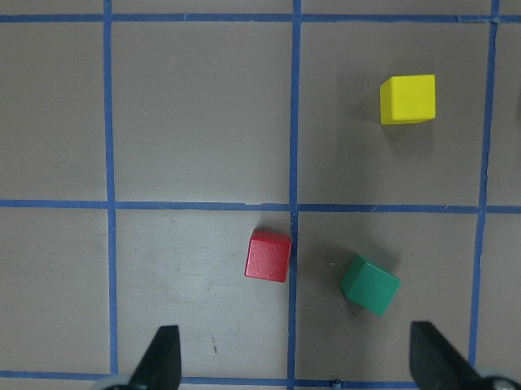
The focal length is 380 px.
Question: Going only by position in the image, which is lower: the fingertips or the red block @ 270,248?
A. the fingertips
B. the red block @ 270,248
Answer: A. the fingertips

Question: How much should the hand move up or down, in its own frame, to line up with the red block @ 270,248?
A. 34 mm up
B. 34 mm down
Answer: B. 34 mm down

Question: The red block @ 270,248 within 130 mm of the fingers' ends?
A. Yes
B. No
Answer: B. No

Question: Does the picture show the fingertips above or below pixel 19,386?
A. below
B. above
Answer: B. above

